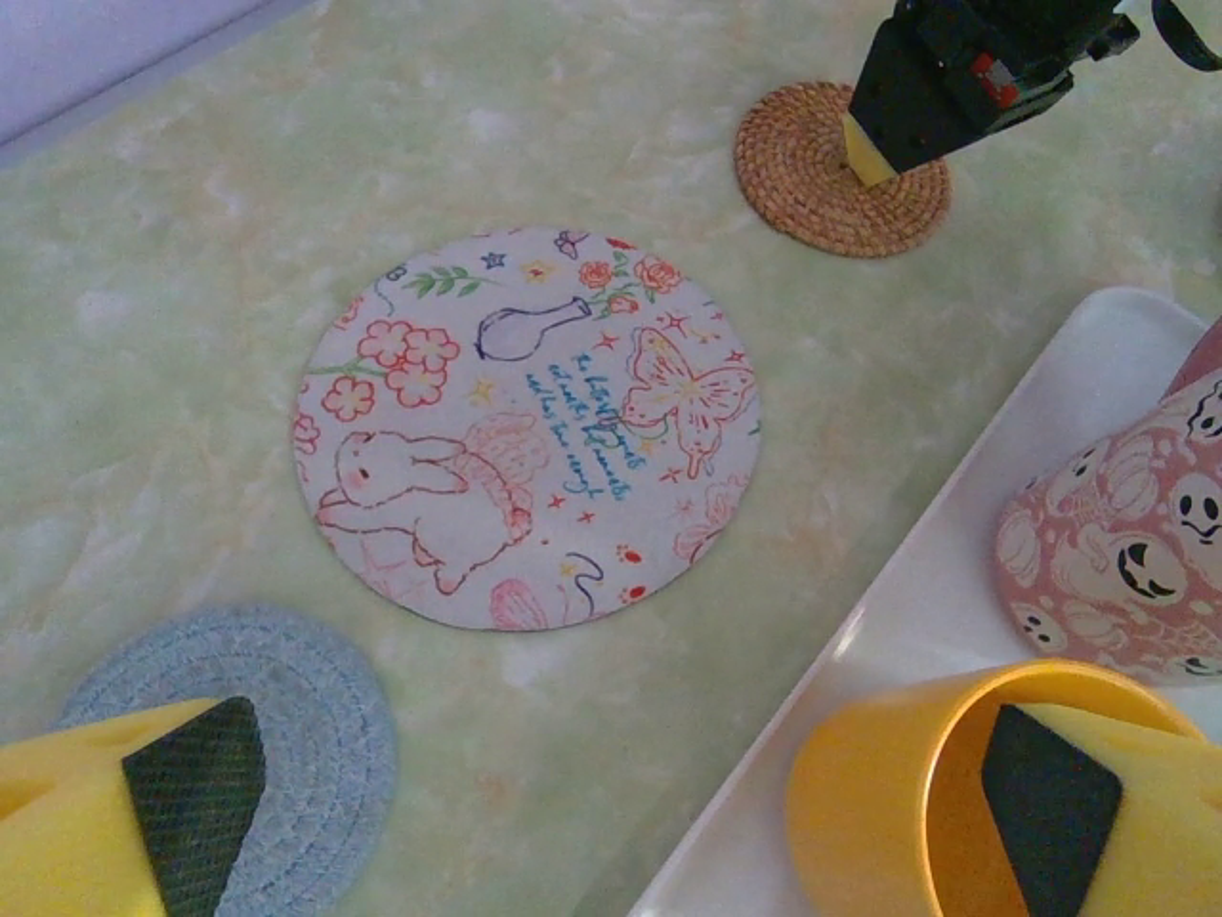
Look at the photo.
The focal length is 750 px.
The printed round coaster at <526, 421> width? 18.1 centimeters
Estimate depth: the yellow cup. 17.3 centimeters
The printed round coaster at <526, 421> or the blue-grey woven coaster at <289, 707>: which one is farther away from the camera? the printed round coaster
